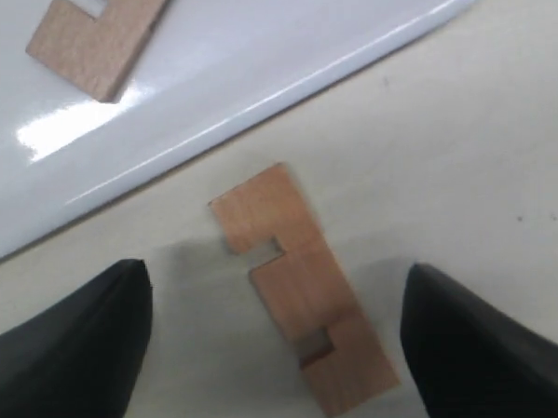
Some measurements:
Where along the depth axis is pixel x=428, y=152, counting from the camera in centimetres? 13.3 cm
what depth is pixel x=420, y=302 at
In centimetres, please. 10.7 cm
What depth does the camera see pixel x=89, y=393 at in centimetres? 8.7 cm
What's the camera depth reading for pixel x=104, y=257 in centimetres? 14.3 cm
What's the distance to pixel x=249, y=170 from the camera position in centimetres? 13.7 cm
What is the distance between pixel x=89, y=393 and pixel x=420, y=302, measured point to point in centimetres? 7.2 cm
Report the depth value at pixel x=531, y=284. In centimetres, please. 13.7 cm
